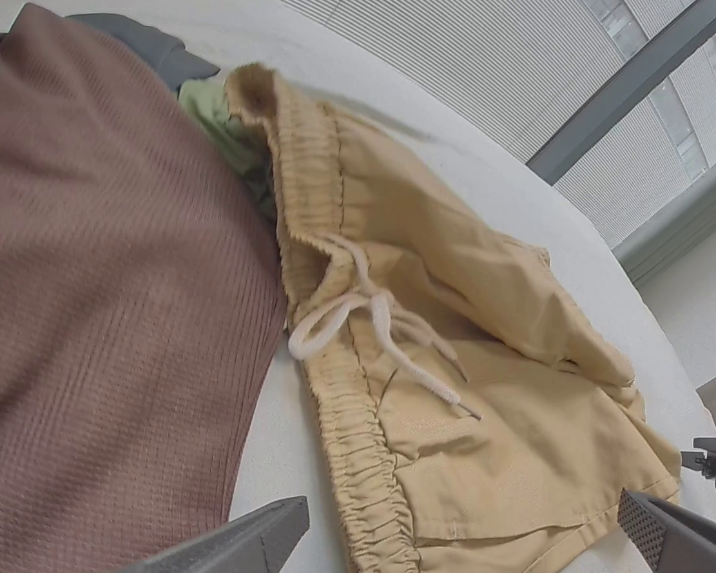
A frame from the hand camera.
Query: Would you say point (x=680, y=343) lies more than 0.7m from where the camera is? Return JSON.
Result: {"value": true}
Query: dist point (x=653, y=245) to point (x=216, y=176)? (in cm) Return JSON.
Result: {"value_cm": 202.9}
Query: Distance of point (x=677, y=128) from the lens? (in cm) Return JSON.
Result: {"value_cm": 101.9}
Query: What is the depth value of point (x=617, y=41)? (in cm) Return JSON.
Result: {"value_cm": 92.1}
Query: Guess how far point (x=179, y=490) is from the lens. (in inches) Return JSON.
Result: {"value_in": 4.0}
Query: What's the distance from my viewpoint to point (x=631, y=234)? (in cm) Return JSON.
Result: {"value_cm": 142.7}
